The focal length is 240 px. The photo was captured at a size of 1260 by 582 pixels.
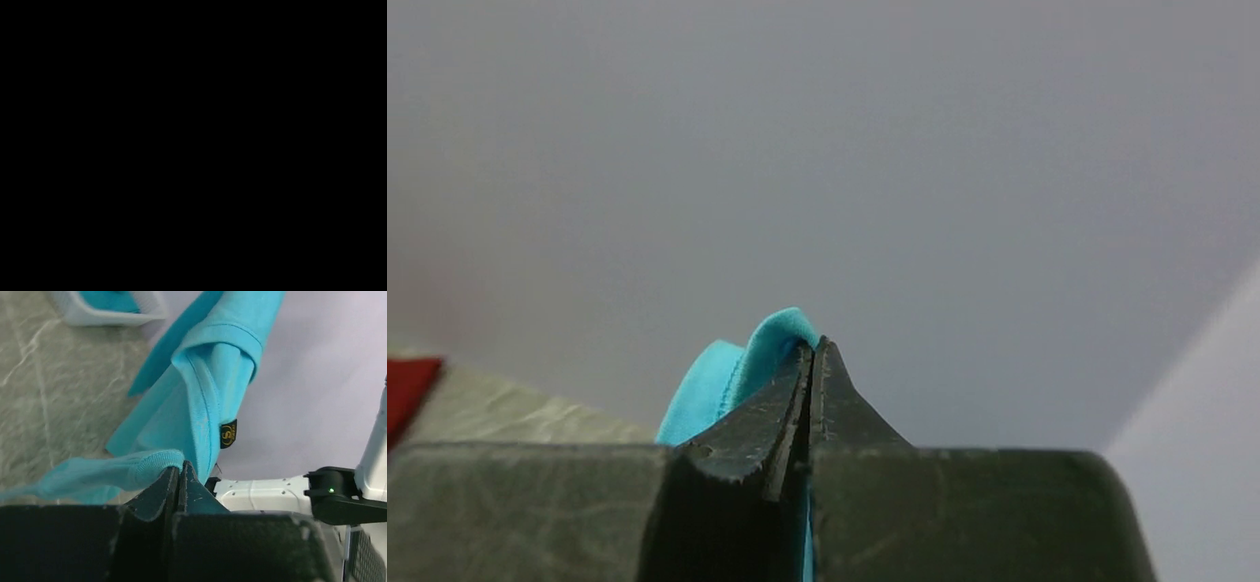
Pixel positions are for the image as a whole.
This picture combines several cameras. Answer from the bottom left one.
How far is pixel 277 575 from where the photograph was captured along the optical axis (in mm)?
29

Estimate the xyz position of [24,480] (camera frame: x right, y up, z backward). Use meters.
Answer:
(-0.280, -0.072, -0.392)

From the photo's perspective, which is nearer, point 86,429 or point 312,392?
point 86,429

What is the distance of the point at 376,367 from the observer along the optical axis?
1.970 feet

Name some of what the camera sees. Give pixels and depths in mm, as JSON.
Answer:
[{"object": "white slatted basket", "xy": [100, 314], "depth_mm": 518}]

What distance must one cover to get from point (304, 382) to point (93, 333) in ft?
1.930

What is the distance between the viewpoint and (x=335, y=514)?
1.344ft

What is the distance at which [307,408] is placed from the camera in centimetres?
69.4

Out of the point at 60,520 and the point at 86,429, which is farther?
the point at 86,429

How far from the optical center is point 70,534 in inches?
1.23

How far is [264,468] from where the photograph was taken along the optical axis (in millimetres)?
815

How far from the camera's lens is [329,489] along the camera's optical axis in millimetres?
417

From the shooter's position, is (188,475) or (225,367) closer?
(188,475)

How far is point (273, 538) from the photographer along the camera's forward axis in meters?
0.031

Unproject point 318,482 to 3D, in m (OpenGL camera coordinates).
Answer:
(0.234, -0.086, -0.449)

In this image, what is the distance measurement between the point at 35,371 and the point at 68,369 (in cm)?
7.6

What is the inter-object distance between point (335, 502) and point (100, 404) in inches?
20.48

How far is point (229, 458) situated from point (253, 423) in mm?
157
